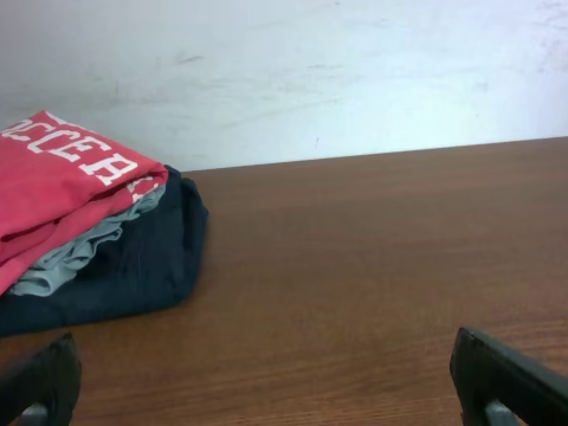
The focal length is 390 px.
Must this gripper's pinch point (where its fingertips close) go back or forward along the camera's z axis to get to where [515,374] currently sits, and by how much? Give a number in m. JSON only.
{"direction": "back", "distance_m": 0.022}

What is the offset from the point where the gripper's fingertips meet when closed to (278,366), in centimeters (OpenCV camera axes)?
(0.1, 8.1, 19.4)

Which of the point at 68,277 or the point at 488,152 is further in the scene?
the point at 488,152

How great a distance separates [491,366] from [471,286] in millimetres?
308

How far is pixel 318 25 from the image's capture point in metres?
0.54

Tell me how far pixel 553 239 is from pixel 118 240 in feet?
1.48

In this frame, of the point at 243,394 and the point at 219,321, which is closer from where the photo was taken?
the point at 243,394

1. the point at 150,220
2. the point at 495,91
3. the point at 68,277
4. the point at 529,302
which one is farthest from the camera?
the point at 495,91

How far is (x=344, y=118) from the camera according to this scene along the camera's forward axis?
61.2 cm

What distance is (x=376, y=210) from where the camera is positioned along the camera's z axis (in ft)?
1.58

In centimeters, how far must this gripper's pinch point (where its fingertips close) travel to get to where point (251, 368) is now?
21.0

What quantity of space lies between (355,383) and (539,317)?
0.559 ft

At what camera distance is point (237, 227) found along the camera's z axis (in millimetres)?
458

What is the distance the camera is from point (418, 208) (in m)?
0.48

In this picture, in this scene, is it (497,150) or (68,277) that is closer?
(68,277)

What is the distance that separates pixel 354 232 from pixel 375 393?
0.20m

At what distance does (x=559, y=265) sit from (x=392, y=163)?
0.28 metres

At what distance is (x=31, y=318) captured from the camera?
310 millimetres

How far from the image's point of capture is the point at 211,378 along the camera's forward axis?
281mm

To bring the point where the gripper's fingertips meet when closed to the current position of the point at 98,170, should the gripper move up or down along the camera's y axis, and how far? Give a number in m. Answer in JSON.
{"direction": "up", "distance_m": 0.074}

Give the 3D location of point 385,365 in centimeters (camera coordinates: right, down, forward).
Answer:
(7.5, 11.3, 28.8)

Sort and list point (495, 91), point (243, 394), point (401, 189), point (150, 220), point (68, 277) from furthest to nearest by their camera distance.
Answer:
1. point (495, 91)
2. point (401, 189)
3. point (150, 220)
4. point (68, 277)
5. point (243, 394)

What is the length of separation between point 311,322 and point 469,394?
24.2 centimetres

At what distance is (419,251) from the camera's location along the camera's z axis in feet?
1.33

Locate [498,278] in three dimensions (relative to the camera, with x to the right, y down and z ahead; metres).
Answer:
(0.201, 0.062, 0.366)

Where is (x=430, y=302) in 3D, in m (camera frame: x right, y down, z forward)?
(0.128, 0.079, 0.342)

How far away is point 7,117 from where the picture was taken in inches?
21.73
